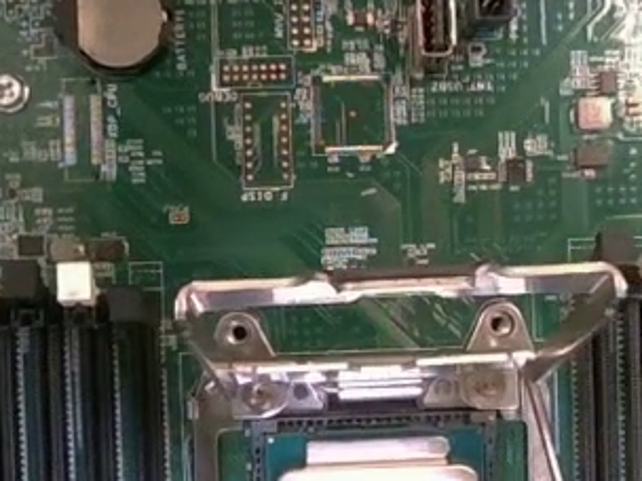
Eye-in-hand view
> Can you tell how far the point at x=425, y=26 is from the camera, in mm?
171 millimetres
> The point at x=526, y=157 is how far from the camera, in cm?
18.0 centimetres
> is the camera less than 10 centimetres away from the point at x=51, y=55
no
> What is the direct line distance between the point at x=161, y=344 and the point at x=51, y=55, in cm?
6.6 centimetres
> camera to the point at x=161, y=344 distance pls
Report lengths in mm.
176 millimetres
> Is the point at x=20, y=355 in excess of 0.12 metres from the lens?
yes
